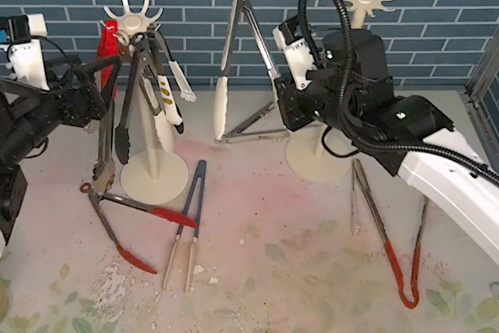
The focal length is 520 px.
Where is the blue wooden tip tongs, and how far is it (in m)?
(201, 165), 1.084 m
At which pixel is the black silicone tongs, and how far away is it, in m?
(147, 50), 0.758 m
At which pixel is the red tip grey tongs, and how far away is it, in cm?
(174, 216), 100.4 cm
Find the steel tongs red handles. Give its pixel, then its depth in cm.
(412, 301), 90.5 cm
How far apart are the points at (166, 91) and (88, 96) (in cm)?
20.8
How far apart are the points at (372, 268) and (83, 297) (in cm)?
51.8
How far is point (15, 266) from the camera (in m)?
0.954
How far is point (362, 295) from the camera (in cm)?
92.4
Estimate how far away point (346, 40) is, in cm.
56.3
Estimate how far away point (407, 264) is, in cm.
95.4
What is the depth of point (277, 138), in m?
1.122
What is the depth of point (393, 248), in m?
0.963
